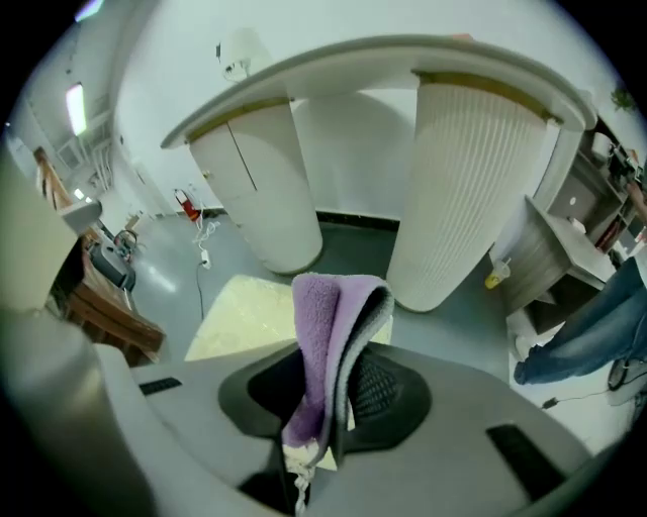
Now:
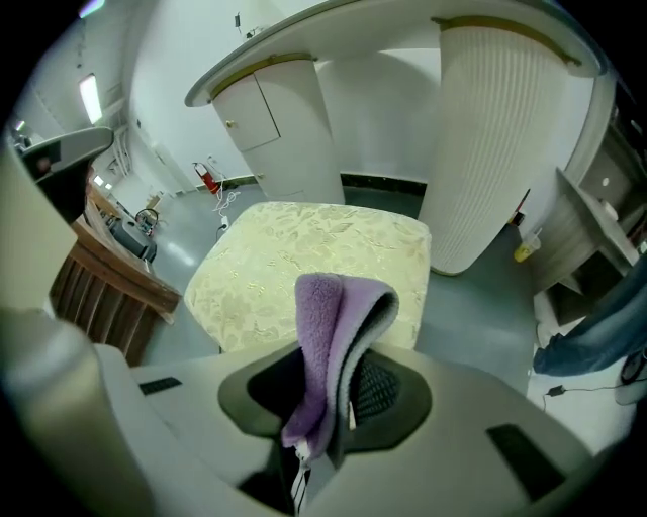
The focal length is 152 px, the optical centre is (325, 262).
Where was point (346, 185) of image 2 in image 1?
[322, 221]
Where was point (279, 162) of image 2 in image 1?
[256, 213]
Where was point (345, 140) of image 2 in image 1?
[321, 180]
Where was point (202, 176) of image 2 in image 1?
[182, 203]
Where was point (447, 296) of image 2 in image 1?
[421, 332]
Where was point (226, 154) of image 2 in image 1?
[206, 185]
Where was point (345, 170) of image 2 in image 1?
[321, 208]
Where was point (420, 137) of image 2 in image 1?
[392, 178]
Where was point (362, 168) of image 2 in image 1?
[338, 206]
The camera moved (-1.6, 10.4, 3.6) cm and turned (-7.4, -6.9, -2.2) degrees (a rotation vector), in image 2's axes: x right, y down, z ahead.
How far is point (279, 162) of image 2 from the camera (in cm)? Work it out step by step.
In image 1: (256, 213)
Lens distortion: too large to triangulate
Depth by eye ≈ 47.3 cm
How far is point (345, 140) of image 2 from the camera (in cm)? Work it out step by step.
In image 1: (321, 180)
Lens distortion: too large to triangulate
Depth by eye ≈ 72.4 cm
